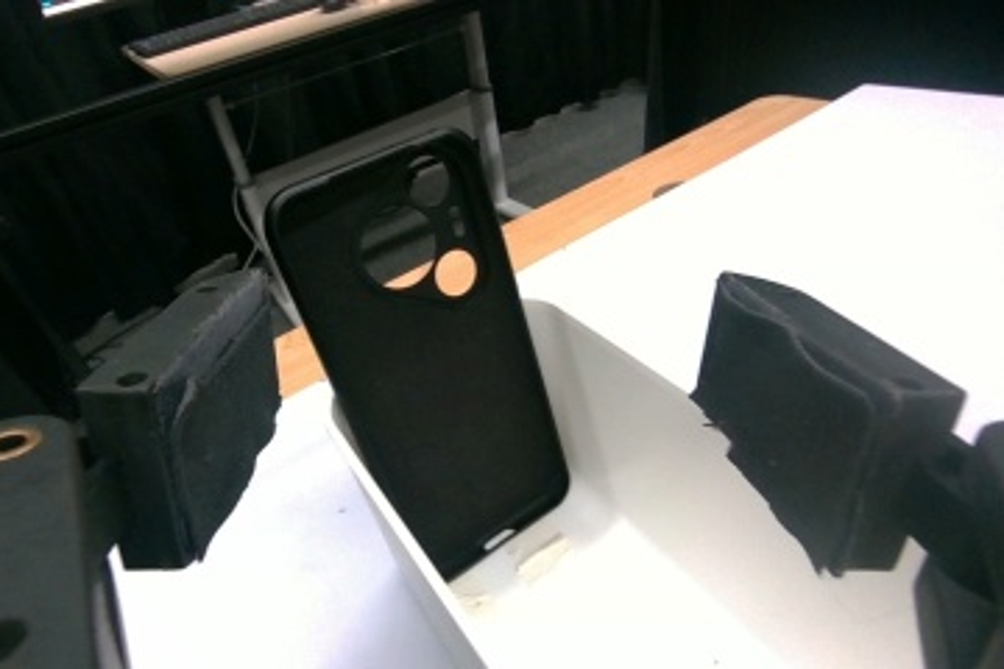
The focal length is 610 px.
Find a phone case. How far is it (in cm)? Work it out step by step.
Position in the image: (422, 338)
Edges: (335, 395), (525, 323)
Size in the image = sqrt((525 - 335)**2 + (395 - 323)**2) = 203 px
Actual size ~ 7.7 cm
Distance = focal length * actual size / size in the image = 610 * 7.7 / 203 = 23.1 cm
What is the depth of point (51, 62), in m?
1.54
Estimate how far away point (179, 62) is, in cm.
107.2
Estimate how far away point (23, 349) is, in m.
1.23
